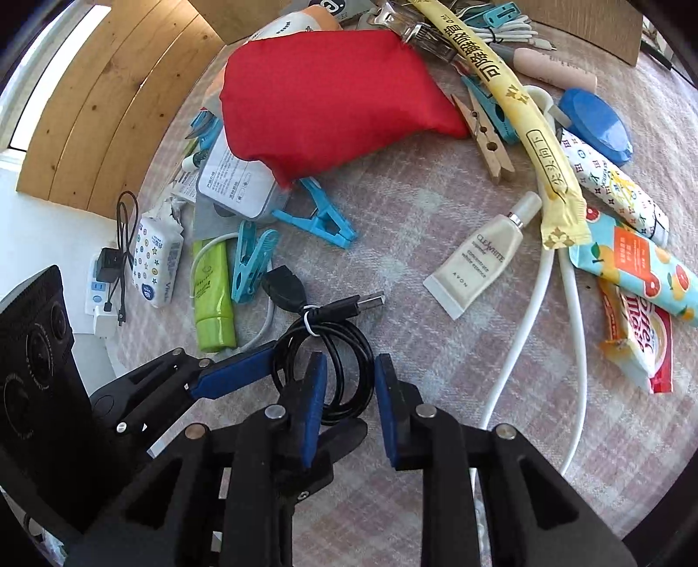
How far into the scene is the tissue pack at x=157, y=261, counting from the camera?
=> About 7.6 in
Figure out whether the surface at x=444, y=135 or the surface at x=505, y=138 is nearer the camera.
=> The surface at x=505, y=138
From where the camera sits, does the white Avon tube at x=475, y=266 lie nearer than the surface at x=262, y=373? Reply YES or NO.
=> YES
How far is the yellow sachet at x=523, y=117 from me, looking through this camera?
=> About 3.1 in
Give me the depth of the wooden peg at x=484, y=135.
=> About 4.1 in
